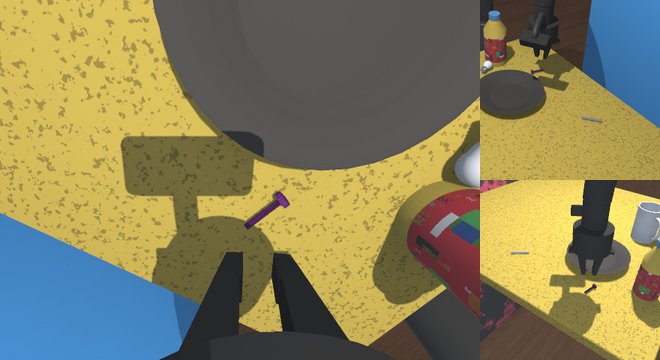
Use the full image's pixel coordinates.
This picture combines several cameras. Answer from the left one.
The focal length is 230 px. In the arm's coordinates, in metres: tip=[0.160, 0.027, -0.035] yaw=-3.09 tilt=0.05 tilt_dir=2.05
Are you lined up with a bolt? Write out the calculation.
Bolt: at (268, 209)
Where the gripper would land: (251, 208)
Offset right in the picture: about 0.011 m
Offset up in the picture: about 0.003 m
Picture right, in the arm's axes = (cos(yaw), sin(yaw)) = (cos(-3.09), sin(-3.09)) = (-0.999, -0.052)
Picture up, in the arm's axes = (-sin(yaw), cos(yaw)) = (0.052, -0.999)
Move = offset right * picture right + offset up * picture up = 0.011 * (-0.999, -0.052) + 0.003 * (0.052, -0.999) = (-0.011, -0.004) m
Target = tip + move = (0.160, 0.027) + (-0.011, -0.004) = (0.149, 0.023) m
Length of the move = sqrt((-0.011)^2 + (-0.004)^2) = 0.012 m
Lined up (within 0.02 m)? 0.012 < 0.02, so yes
